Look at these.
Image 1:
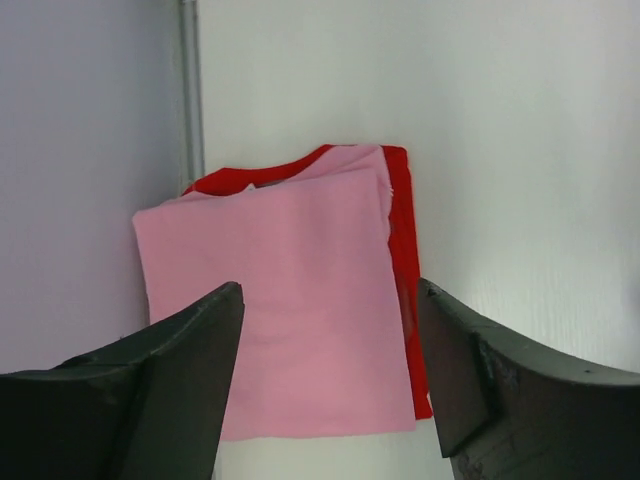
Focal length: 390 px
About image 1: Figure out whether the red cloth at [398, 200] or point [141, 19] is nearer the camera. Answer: It's the red cloth at [398, 200].
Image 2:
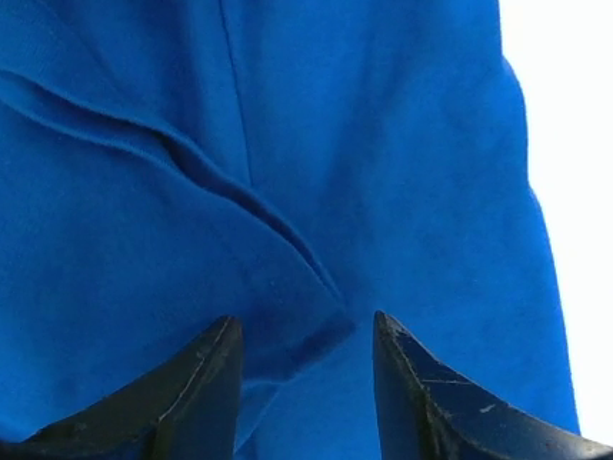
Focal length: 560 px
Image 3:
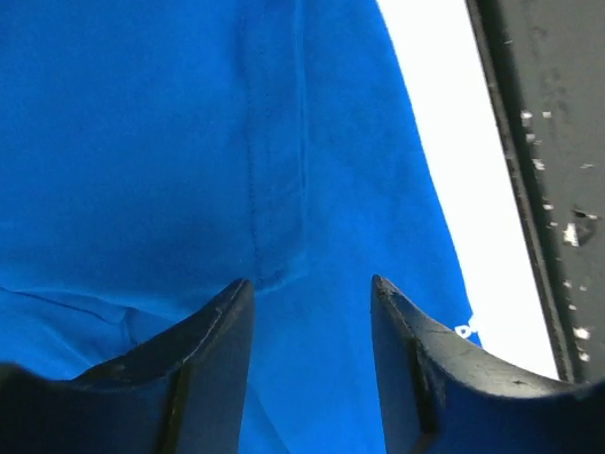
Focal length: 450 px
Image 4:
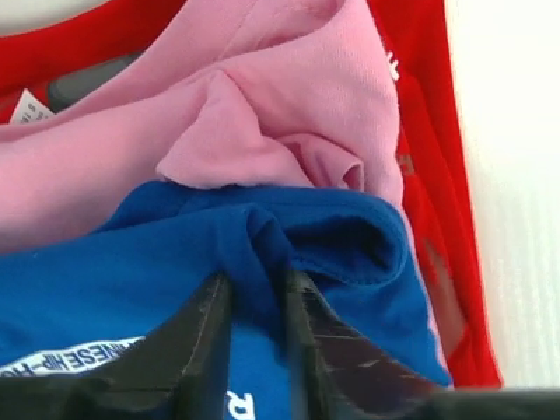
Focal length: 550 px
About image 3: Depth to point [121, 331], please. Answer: It's roughly 7.5 inches from the lens.
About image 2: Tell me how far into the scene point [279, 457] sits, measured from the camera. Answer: That's 6.5 inches.
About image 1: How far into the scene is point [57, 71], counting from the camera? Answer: Point [57, 71] sits about 12.7 inches away.
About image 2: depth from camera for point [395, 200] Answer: Looks like 5.6 inches.
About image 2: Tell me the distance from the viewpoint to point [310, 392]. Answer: Close to 6.3 inches.
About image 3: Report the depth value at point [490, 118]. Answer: That's 7.3 inches.
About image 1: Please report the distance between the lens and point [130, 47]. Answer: It's 15.9 inches away.
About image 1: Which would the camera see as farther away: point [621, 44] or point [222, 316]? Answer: The farther one is point [621, 44].
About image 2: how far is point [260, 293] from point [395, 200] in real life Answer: About 1.7 inches apart.
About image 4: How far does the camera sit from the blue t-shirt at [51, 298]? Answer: About 6.7 inches.
